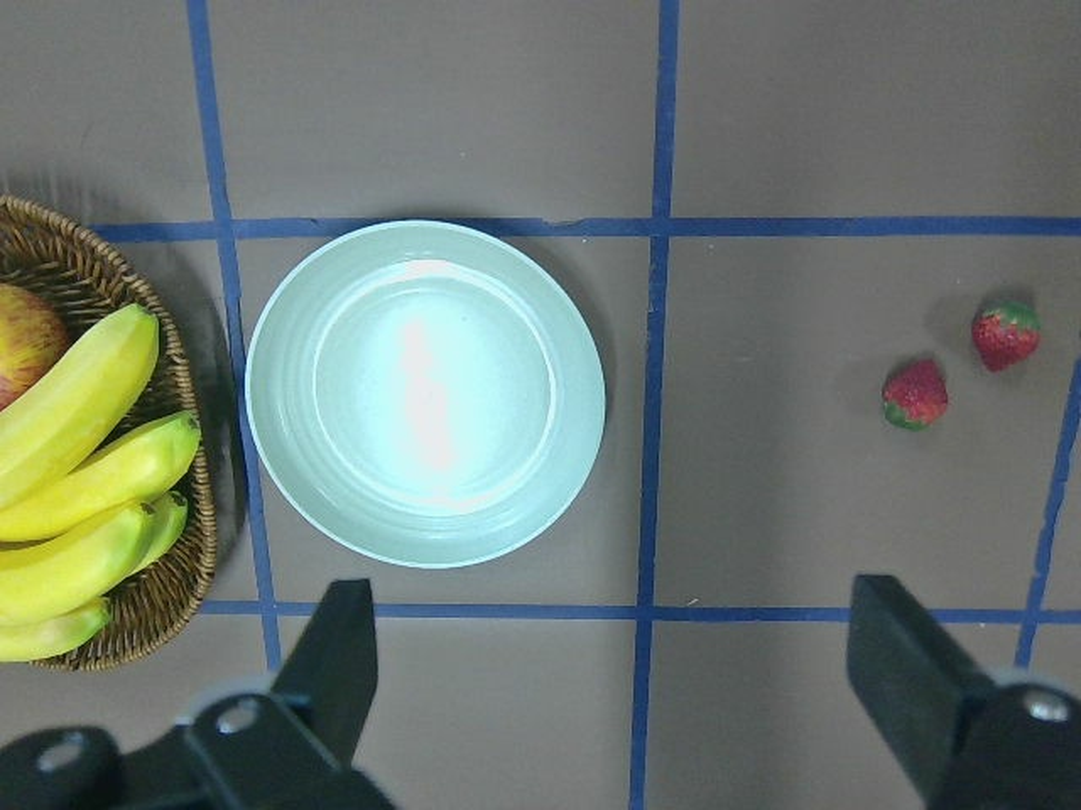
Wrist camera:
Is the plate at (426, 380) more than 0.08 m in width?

yes

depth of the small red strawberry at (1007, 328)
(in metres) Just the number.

0.413

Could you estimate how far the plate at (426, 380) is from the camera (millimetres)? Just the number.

445

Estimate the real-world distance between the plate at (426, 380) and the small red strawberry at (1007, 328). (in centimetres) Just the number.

31.2

